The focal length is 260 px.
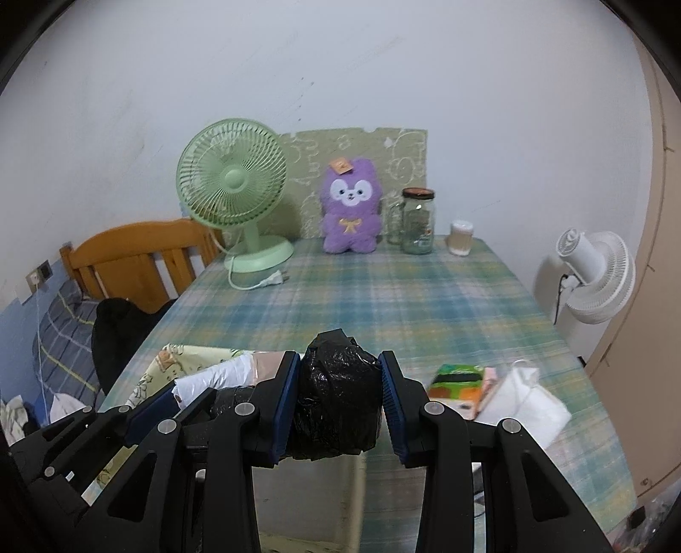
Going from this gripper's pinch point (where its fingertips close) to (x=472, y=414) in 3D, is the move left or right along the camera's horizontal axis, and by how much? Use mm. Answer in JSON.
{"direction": "right", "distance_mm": 121}

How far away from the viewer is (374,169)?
55.9 cm

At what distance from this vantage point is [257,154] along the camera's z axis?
405mm

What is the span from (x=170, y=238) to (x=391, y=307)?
0.665 m

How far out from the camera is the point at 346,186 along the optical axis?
539 millimetres

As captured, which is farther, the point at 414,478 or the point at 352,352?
the point at 414,478

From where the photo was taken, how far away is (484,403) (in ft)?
0.687

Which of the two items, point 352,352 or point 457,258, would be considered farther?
point 457,258

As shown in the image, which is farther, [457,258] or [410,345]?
[457,258]

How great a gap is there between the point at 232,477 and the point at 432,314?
0.378 metres

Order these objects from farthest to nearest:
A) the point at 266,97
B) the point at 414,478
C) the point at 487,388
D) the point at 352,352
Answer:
the point at 266,97 > the point at 487,388 > the point at 414,478 > the point at 352,352

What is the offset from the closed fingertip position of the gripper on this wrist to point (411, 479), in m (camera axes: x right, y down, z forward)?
(0.065, 0.133, 0.060)

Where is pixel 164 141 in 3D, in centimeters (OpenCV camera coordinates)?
(-48.9, -42.8, 52.3)

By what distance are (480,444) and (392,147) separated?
0.627 meters

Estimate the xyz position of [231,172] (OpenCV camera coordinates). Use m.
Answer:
(-0.184, -0.209, 0.391)

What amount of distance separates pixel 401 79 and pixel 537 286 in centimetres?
76.4

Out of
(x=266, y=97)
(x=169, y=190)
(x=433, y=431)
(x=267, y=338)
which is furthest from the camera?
(x=169, y=190)

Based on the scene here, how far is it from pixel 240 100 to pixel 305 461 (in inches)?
28.27

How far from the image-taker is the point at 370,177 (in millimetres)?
547

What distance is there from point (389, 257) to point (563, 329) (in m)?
0.926

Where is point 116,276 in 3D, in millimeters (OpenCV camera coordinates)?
(-858, -64, 746)

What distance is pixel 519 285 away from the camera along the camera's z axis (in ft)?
1.424

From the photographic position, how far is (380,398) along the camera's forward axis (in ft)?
0.335

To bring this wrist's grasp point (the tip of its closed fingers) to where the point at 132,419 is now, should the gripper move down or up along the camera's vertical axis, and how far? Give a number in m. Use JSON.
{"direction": "down", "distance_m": 0.027}

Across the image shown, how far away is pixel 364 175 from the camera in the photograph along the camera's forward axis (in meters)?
0.544

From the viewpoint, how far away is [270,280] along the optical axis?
1.587 feet

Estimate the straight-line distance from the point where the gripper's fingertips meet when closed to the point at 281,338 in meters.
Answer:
0.253
